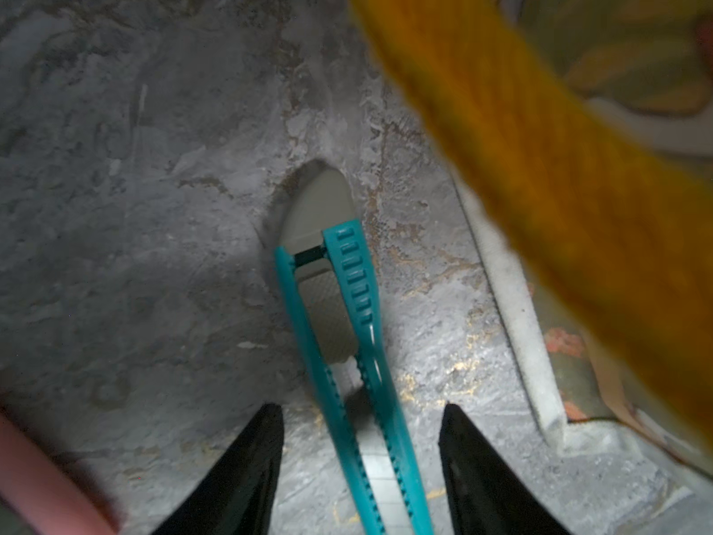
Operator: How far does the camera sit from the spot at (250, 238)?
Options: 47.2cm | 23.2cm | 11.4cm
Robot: 11.4cm
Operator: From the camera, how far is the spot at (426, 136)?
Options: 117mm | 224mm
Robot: 117mm
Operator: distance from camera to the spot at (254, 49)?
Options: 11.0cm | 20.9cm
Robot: 11.0cm
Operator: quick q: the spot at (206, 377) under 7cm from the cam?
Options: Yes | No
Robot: No
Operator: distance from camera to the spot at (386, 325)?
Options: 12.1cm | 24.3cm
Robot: 12.1cm
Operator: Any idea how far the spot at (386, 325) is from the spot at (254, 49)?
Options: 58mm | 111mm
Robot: 111mm
